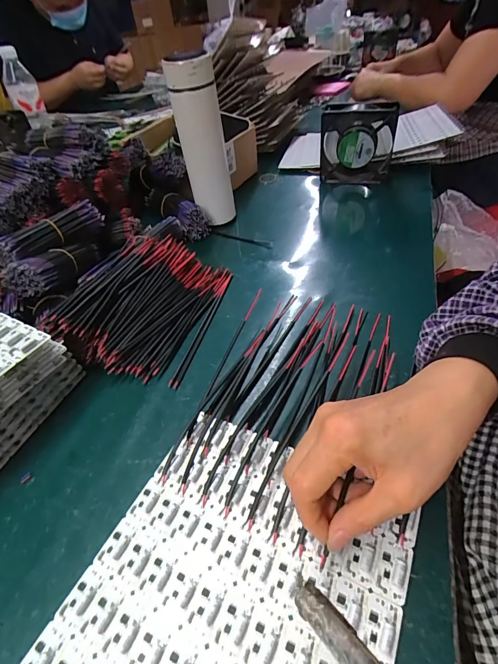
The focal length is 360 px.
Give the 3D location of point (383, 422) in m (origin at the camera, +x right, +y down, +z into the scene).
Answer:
(0.079, 0.053, 0.208)

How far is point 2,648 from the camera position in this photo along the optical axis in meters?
0.225

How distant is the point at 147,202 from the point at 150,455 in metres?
0.461

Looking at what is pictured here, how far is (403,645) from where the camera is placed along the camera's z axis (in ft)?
0.677

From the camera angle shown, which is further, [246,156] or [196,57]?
[246,156]

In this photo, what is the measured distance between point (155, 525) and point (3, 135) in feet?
2.926

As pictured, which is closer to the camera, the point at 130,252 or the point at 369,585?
the point at 369,585

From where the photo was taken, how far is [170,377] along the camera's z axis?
37.2 cm

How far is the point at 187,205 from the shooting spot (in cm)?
54.4

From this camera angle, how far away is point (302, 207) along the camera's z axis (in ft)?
1.995

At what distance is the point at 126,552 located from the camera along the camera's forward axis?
0.256 metres

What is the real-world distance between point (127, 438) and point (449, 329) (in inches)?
11.51

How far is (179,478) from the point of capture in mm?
293

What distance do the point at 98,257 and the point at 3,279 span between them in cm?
13.4

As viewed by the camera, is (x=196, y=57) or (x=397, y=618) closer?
(x=397, y=618)

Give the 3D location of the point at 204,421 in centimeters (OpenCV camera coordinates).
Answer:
(-4.1, 8.2, 32.8)

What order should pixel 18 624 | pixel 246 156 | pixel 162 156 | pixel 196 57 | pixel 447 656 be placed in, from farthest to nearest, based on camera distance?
1. pixel 246 156
2. pixel 162 156
3. pixel 196 57
4. pixel 18 624
5. pixel 447 656

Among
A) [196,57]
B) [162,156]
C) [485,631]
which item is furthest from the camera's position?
[162,156]

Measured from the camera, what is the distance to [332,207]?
60.8cm

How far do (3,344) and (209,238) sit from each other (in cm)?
33.5

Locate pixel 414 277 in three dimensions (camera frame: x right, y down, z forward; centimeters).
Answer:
(20.7, -6.8, 44.5)

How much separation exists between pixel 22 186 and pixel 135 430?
373 mm

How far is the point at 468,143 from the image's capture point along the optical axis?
2.936ft
